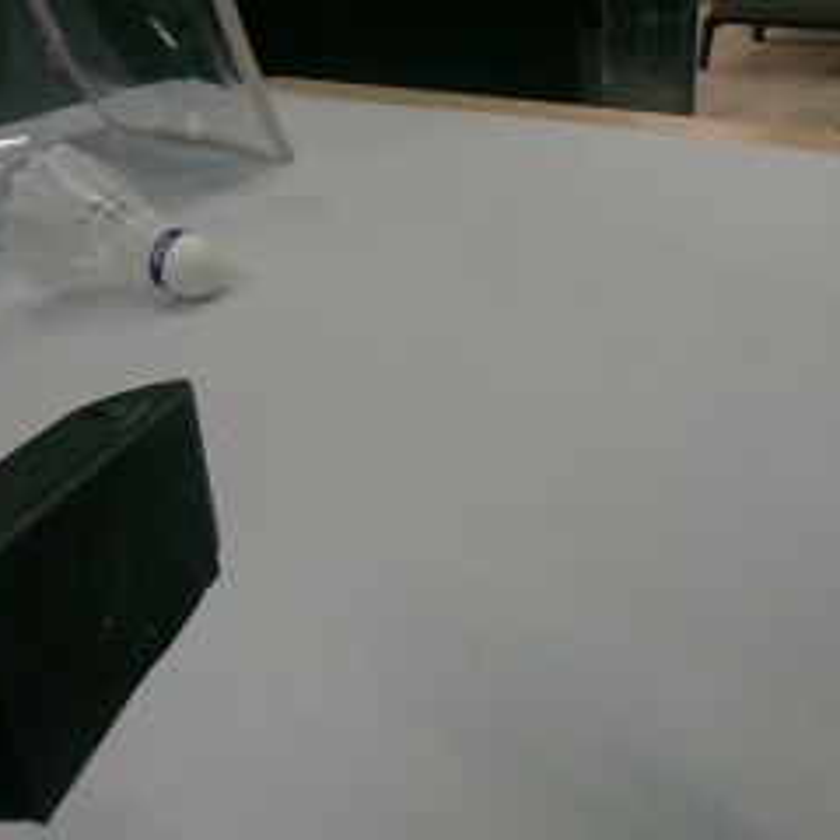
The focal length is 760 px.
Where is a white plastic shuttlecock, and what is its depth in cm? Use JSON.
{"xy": [92, 239], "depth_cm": 30.5}
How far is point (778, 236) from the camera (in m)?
0.317
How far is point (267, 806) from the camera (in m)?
0.141
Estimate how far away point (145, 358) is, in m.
0.281
